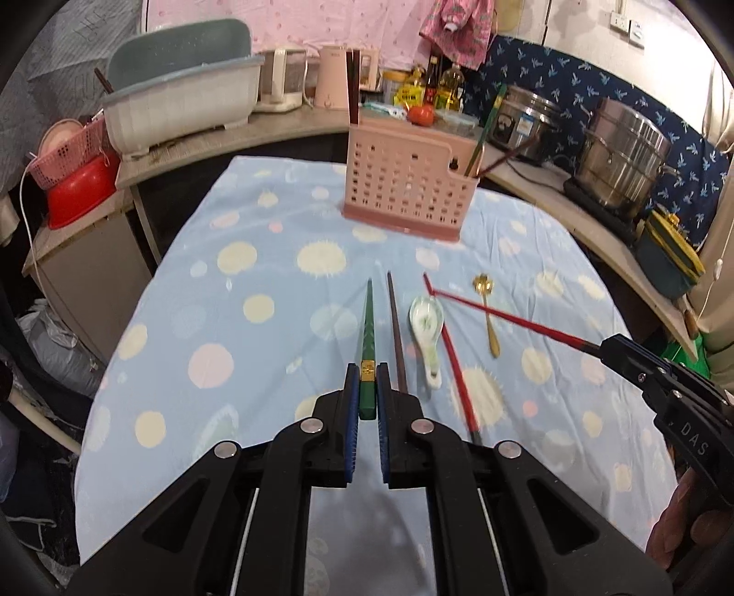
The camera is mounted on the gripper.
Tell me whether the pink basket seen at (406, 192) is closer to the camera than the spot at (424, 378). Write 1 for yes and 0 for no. 0
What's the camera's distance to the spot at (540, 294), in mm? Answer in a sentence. The spot at (540, 294) appears at a camera distance of 346 mm.
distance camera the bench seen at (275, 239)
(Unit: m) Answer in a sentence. The estimated depth of the bench seen at (275, 239) from the camera is 0.355 m.
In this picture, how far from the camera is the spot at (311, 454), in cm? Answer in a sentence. From the lens, the spot at (311, 454) is about 6.6 cm away.
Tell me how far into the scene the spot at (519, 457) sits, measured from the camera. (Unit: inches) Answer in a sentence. Along the camera's viewing axis, the spot at (519, 457) is 2.1 in out.
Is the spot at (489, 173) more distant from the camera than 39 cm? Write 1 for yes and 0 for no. 1
